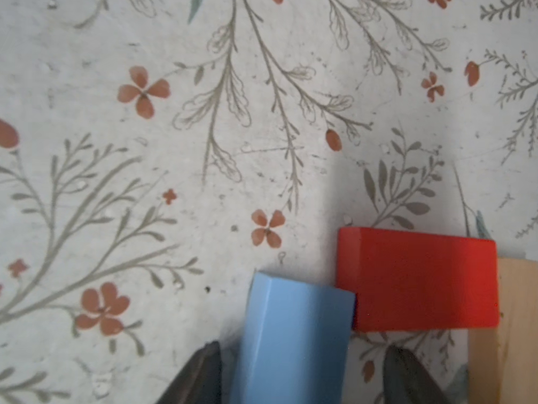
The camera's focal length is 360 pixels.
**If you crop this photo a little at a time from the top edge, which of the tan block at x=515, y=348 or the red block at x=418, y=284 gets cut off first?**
the red block

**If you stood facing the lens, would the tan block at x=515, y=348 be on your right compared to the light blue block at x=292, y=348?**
no

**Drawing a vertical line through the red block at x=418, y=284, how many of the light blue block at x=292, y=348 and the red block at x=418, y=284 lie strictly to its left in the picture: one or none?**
one

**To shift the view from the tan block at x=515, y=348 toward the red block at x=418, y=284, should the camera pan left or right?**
left

